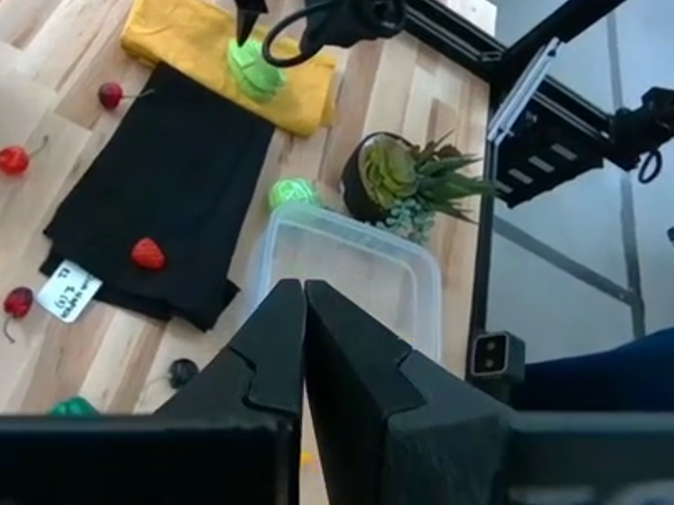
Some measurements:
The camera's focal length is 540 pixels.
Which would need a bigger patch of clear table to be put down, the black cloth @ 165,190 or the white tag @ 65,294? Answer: the black cloth
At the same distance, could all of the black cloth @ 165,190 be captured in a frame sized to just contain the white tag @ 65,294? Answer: no
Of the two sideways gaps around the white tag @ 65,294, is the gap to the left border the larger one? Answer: no
